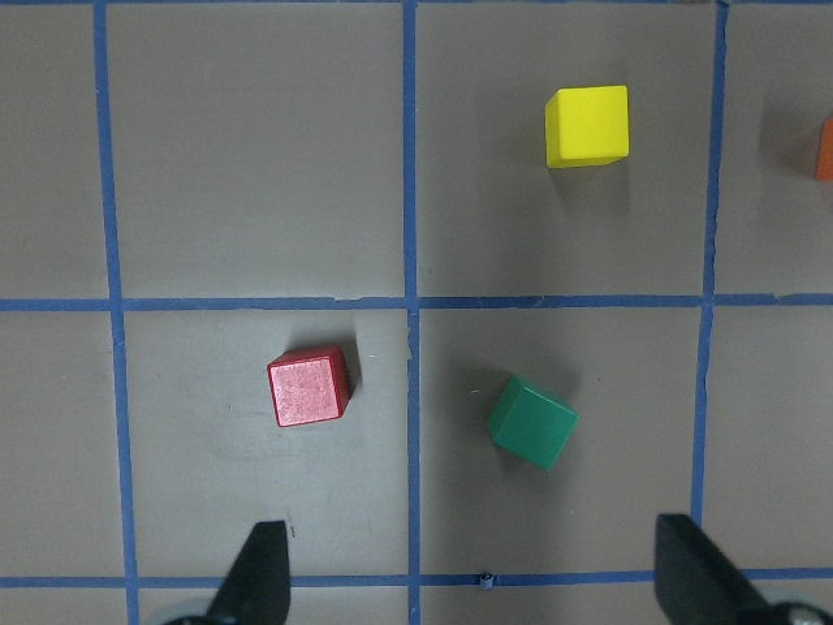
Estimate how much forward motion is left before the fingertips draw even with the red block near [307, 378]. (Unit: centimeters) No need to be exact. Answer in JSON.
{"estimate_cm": 29}
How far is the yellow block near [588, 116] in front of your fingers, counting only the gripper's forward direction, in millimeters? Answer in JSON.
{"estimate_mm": 289}
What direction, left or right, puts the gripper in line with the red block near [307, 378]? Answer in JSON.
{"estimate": "left"}
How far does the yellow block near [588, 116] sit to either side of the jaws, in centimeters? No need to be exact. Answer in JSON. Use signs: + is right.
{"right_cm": 10}
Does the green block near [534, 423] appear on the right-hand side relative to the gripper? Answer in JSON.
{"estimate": true}
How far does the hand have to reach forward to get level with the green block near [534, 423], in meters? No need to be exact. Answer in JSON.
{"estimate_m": 0.29}
